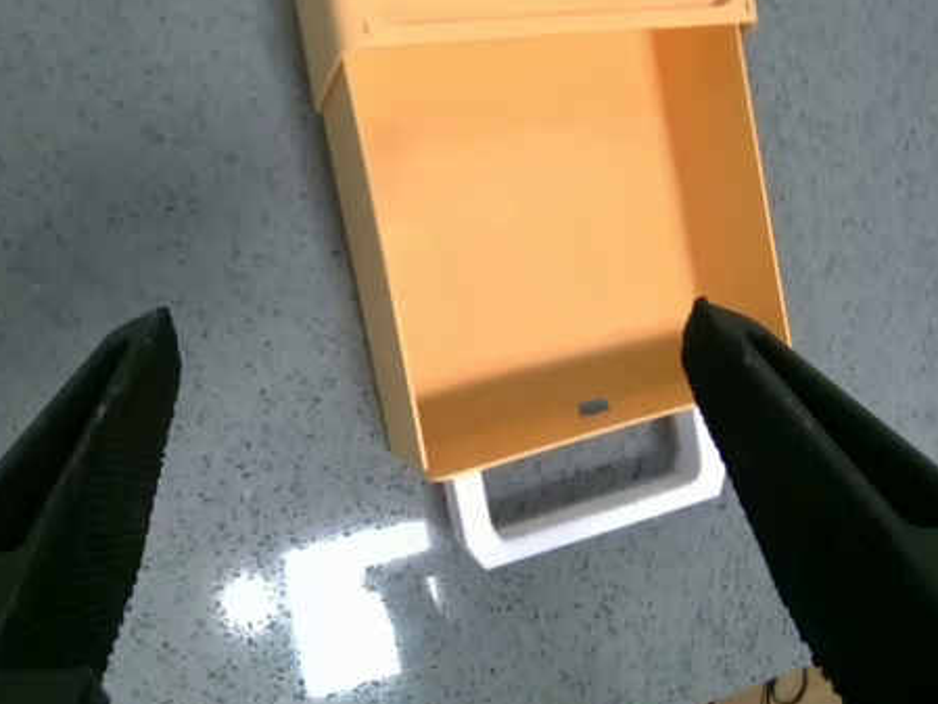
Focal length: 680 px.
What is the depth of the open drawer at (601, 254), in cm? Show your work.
Actual size ≈ 20.0 cm
Endpoints: (356, 280), (773, 236)
Size in the image = sqrt((773 - 356)^2 + (280 - 236)^2) = 419 px
Distance = focal length * actual size / size in the image = 680 * 20.0 / 419 = 32.5 cm
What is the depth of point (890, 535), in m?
0.07
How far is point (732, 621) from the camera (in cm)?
38.3
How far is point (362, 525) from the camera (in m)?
0.33
